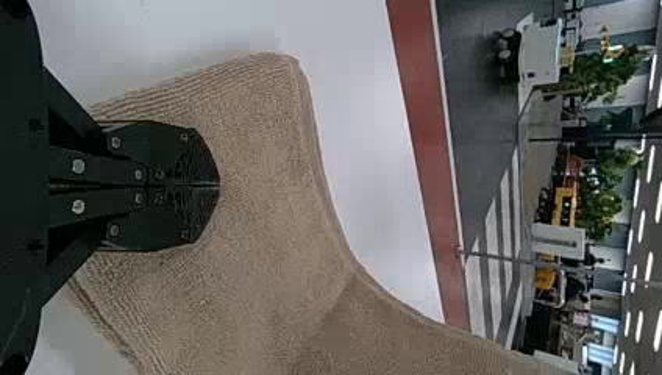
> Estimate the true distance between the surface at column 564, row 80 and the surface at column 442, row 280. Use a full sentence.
The real-world distance between the surface at column 564, row 80 and the surface at column 442, row 280 is approximately 674 cm.
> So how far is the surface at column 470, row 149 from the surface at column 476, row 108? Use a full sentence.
The direct distance between the surface at column 470, row 149 and the surface at column 476, row 108 works out to 50 cm.
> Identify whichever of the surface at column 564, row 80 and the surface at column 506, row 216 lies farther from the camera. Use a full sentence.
Between the surface at column 564, row 80 and the surface at column 506, row 216, the more distant from the lens is the surface at column 564, row 80.
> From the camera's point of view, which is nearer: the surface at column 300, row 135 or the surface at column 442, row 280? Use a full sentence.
Out of the surface at column 300, row 135 and the surface at column 442, row 280, closest to the camera is the surface at column 300, row 135.
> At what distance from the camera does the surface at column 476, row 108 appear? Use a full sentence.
Relative to the camera, the surface at column 476, row 108 sits at a depth of 376 cm.
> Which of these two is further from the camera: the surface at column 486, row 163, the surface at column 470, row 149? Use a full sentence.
From the camera's viewpoint, the farther of the surface at column 486, row 163 and the surface at column 470, row 149 is the surface at column 486, row 163.
